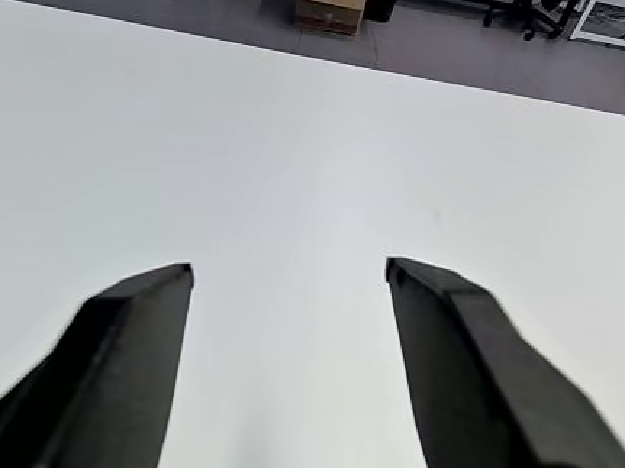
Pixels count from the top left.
> For the log: distance between point <245, 268> and point <309, 291>?
Options: 35 millimetres | 61 millimetres
35 millimetres
> Say the depth of point <309, 291>.
Options: 104 millimetres | 464 millimetres | 220 millimetres
220 millimetres
> Between point <58, 174> and point <451, 225>, what's the distance?
Options: 508 millimetres | 242 millimetres
242 millimetres
> What's the z-distance of point <245, 268> from the camera?
Options: 857 millimetres | 550 millimetres | 352 millimetres | 226 millimetres
226 millimetres
> Which has the lower depth value, point <411, 129> or point <451, 225>?
Options: point <451, 225> | point <411, 129>
point <451, 225>
